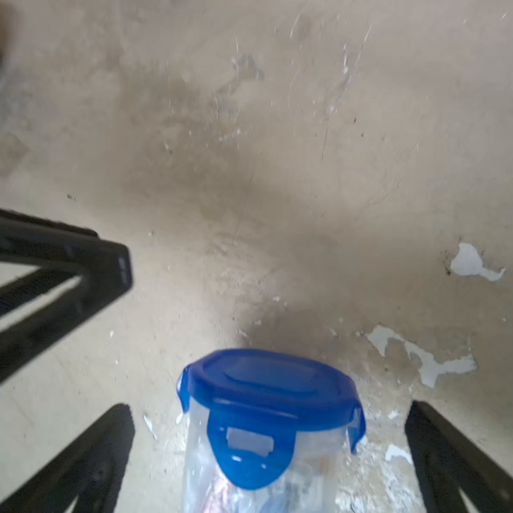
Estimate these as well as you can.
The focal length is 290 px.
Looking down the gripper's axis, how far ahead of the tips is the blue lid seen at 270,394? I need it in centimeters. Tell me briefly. Around 1.8 centimeters to go.
